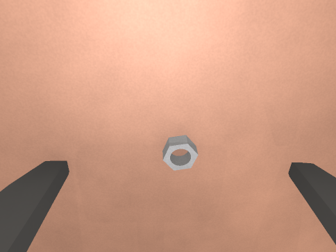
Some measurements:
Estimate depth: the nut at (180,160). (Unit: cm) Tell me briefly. Seen from the camera, the nut at (180,160) lies at a depth of 10.3 cm.
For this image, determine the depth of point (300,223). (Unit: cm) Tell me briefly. The distance between the lens and point (300,223) is 13.3 cm.
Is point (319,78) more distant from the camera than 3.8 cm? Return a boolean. True
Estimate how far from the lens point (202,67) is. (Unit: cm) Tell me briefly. The depth of point (202,67) is 8.6 cm.
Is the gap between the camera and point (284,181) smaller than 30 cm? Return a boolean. True
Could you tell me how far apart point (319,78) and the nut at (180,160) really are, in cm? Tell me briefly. A straight line from point (319,78) to the nut at (180,160) would be 6.3 cm long.
